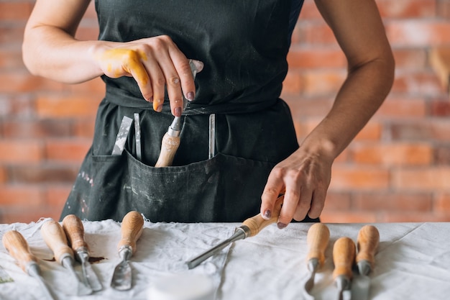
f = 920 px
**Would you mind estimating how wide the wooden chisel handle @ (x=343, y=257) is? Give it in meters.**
0.03 metres

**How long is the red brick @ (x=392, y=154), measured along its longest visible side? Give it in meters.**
0.24 metres

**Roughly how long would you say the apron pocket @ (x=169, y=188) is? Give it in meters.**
0.36 metres

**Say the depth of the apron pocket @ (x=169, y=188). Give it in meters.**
1.69 metres

